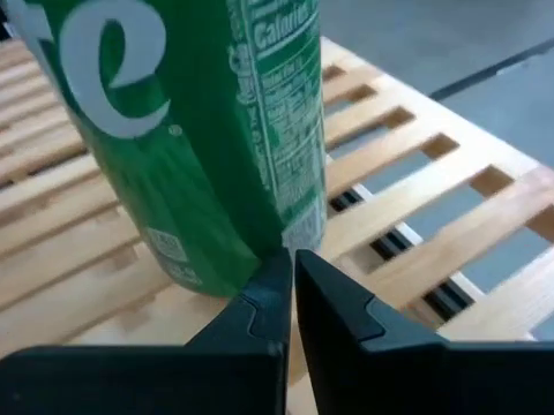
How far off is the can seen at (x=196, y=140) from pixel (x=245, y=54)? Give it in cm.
2.1 cm

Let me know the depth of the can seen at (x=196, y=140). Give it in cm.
8.4 cm

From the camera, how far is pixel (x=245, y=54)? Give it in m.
0.076 m

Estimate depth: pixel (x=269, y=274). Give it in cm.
8.7 cm

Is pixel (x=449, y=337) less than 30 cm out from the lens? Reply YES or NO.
YES

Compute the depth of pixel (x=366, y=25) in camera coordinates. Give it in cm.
242.1 cm

